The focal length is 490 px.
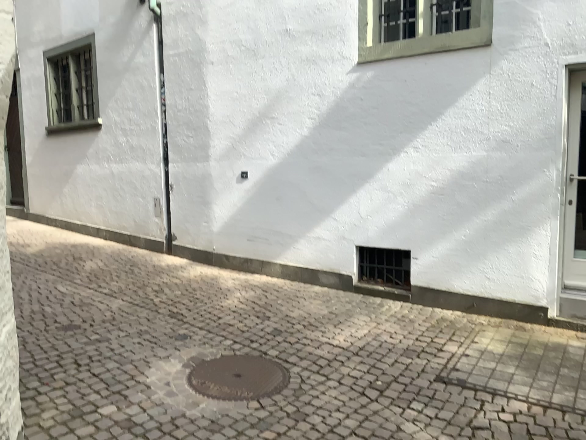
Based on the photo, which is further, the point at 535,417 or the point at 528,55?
the point at 528,55

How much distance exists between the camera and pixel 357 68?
4941mm

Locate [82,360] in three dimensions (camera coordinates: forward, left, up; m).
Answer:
(3.73, 1.57, -1.07)

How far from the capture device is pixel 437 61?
4473 mm

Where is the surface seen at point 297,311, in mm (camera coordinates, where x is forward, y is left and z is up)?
(4945, -96, -926)

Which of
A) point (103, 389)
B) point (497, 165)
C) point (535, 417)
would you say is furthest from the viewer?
point (497, 165)

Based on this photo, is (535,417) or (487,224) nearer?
(535,417)

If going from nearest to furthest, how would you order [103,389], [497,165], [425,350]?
[103,389]
[425,350]
[497,165]

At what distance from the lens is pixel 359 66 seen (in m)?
4.92

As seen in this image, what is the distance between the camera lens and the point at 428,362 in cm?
374

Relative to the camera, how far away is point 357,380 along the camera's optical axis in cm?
354

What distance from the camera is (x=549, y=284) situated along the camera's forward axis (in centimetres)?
409

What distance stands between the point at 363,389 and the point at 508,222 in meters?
1.99

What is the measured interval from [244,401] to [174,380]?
58cm

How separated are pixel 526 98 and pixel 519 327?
76.3 inches

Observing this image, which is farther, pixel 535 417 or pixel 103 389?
pixel 103 389

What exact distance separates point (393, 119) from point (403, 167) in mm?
480

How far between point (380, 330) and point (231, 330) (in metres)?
1.36

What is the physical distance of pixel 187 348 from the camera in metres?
4.09

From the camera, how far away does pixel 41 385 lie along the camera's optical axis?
3289mm

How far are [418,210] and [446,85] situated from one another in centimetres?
118

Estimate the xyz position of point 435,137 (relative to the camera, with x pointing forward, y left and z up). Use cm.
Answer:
(454, -137, 77)

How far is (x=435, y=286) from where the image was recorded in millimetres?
4664
